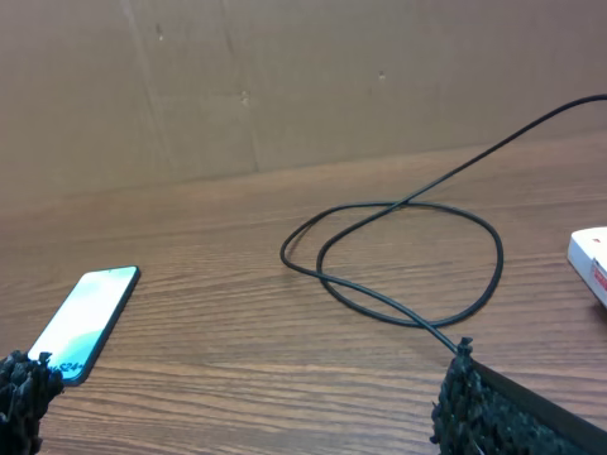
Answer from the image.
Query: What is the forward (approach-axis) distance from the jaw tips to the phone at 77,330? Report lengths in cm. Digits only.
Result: 24.8
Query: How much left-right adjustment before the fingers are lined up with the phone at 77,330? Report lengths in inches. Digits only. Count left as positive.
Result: +6.6
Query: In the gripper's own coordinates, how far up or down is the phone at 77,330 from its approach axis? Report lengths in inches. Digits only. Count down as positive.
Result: +7.4
